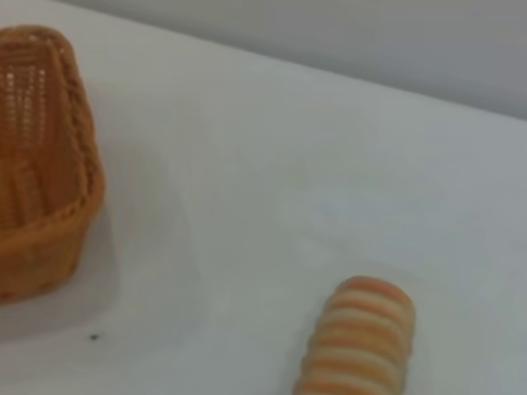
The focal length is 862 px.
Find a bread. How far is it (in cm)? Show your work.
Location: (351, 376)
Endpoints: (300, 371), (403, 394)
Span in the image = √((403 − 300)² + (394 − 371)²) = 106 px
Real span ≈ 6.3 cm
Distance from the camera = focal length × real span ÷ span in the image = 862 × 6.3 ÷ 106 = 51.2 cm
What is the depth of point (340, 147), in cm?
69.6
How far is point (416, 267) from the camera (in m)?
0.619
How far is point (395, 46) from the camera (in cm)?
73.9
